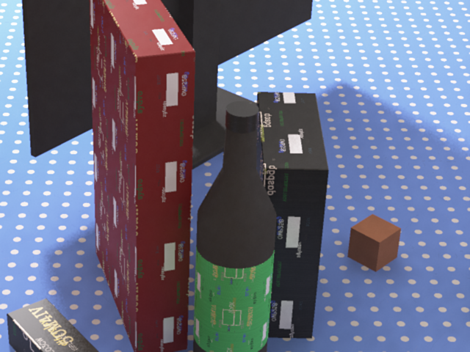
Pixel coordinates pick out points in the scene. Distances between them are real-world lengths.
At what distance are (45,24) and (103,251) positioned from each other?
0.27m

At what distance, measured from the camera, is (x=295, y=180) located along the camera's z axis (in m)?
1.14

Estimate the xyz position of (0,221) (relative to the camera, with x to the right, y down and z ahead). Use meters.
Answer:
(-0.285, 0.055, 1.407)

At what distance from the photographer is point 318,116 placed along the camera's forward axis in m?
1.22

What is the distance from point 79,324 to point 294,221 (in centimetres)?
26.8

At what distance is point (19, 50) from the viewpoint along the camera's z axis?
5.935 feet

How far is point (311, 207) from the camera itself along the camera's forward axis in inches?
45.38

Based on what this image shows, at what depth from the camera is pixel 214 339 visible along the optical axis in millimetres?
1141

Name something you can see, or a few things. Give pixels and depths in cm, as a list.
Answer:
- bottle [235, 246]: 107.8 cm
- box [294, 204]: 115.1 cm

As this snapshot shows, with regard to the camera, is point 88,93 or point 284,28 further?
point 284,28

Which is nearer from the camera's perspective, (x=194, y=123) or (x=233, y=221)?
(x=233, y=221)

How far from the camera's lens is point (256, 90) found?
5.672ft

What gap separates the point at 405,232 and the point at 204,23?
0.38m

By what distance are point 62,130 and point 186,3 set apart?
238mm

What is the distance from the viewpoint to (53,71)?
136.4cm

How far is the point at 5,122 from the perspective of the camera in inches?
63.52

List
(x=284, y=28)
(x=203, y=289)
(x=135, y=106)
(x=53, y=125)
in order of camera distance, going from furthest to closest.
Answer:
(x=284, y=28)
(x=53, y=125)
(x=203, y=289)
(x=135, y=106)

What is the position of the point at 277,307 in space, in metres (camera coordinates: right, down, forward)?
(0.044, 0.139, 1.218)
